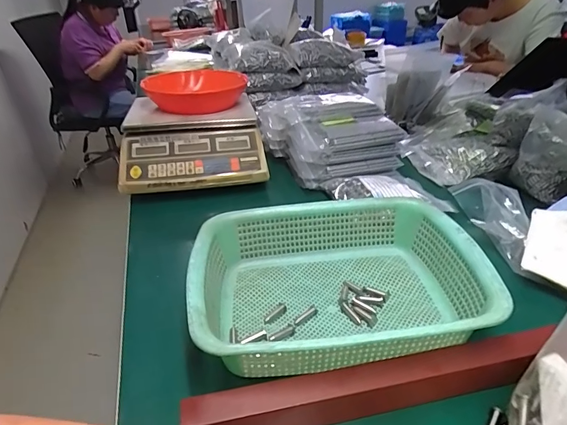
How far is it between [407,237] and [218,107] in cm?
43.9

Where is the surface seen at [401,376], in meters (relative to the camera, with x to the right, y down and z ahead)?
(0.101, 0.141, 0.331)

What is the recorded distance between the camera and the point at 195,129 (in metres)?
0.70

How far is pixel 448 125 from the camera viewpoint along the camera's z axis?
828 mm

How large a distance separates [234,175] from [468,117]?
0.54 m

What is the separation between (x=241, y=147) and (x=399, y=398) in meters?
0.50

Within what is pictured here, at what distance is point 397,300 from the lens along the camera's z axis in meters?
0.46

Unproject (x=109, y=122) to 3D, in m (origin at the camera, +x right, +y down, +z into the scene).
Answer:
(-0.913, -0.473, 2.015)

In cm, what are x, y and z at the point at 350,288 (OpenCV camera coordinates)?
(8.2, 9.3, 47.2)

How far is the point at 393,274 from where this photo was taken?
19.20 inches

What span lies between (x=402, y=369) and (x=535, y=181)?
1.556ft

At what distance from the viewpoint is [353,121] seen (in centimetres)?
71.3

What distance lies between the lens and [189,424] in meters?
0.29

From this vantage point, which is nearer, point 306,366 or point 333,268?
point 306,366

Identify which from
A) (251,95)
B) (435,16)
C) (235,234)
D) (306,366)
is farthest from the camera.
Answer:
(435,16)

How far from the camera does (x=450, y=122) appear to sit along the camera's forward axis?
82.5 cm

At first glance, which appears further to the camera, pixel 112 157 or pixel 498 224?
pixel 112 157

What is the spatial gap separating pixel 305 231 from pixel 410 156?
0.41m

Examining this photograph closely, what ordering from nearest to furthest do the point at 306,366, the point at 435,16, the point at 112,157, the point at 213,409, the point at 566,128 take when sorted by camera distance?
the point at 213,409 < the point at 306,366 < the point at 566,128 < the point at 435,16 < the point at 112,157

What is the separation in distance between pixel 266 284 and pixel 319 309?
7.4cm

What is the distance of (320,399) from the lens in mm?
315

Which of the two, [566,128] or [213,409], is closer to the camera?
[213,409]

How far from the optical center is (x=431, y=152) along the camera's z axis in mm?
756
